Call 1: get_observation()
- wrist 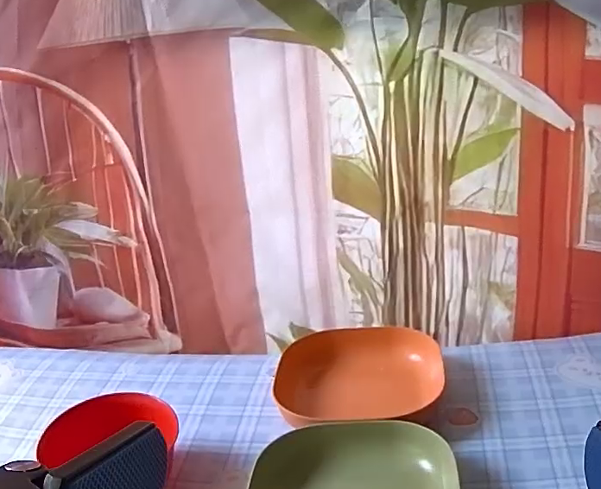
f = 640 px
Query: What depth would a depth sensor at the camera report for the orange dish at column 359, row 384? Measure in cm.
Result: 59.1cm
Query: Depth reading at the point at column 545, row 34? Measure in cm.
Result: 55.6cm
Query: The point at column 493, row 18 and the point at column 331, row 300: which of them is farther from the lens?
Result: the point at column 331, row 300
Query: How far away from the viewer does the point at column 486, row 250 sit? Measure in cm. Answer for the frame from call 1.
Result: 65.1cm
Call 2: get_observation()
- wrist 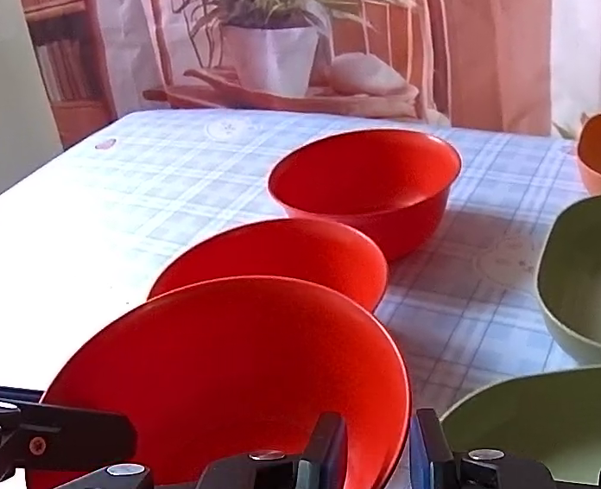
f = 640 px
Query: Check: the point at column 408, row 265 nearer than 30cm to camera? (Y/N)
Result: N
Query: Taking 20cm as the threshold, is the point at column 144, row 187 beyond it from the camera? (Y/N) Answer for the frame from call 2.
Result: Y
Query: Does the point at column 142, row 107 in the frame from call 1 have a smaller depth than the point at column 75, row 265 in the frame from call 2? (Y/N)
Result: N
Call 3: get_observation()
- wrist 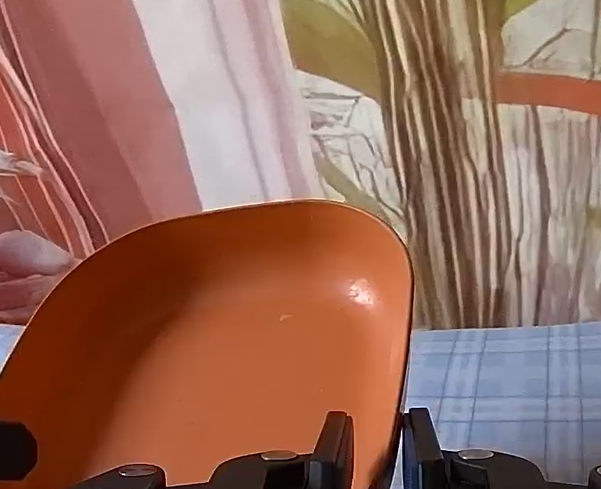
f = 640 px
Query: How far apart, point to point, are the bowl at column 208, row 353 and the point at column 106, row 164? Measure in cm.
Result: 30.6cm
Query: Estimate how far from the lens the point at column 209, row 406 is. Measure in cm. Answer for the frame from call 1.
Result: 58.2cm
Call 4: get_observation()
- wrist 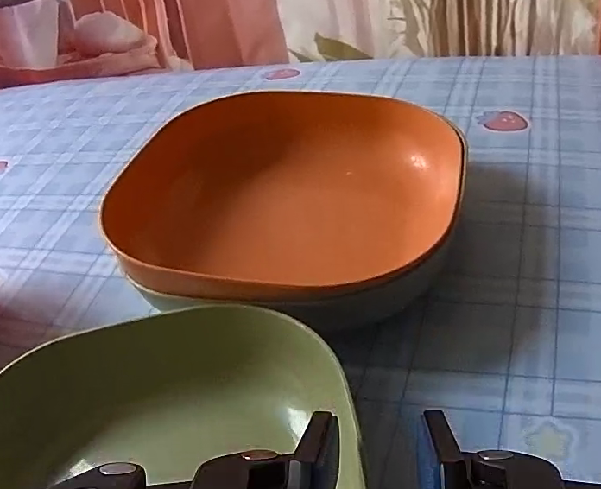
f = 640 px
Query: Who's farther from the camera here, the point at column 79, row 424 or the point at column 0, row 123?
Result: the point at column 0, row 123
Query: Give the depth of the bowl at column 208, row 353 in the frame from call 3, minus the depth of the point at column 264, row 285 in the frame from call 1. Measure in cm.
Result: -53.6cm
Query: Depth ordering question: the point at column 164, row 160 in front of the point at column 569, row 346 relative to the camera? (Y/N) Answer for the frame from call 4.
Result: N
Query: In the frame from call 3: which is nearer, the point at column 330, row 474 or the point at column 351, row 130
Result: the point at column 330, row 474
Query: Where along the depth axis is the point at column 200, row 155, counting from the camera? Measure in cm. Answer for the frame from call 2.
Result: 58.5cm
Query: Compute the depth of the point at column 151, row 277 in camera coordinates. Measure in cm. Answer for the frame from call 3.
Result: 22.4cm
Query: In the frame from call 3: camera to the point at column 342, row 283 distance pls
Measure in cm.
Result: 20.3cm
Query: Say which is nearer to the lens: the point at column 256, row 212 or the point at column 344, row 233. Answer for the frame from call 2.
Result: the point at column 344, row 233
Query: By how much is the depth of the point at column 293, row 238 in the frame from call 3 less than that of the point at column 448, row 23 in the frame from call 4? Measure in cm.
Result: 31.2cm
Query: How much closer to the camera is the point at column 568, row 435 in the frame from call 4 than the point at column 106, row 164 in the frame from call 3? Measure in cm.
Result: 27.5cm
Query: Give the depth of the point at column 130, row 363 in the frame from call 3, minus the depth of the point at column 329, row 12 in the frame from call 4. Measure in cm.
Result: -35.0cm
